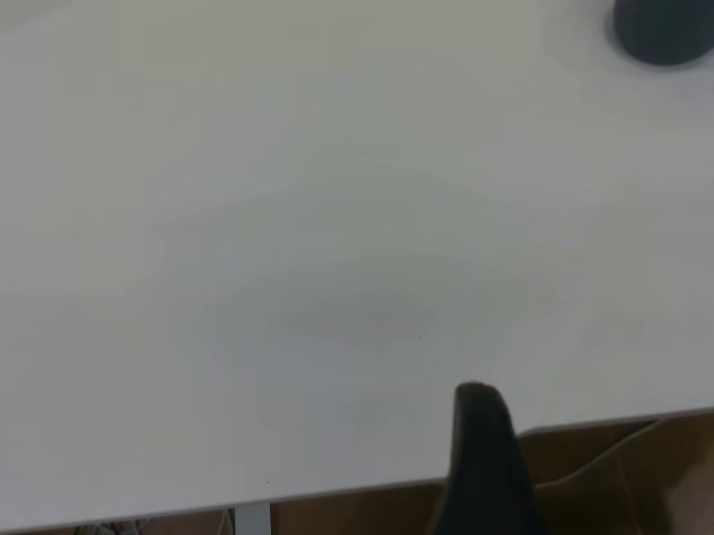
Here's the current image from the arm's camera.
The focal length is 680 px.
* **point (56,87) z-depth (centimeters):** 60.9
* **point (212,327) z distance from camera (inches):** 19.8
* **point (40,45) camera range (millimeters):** 632
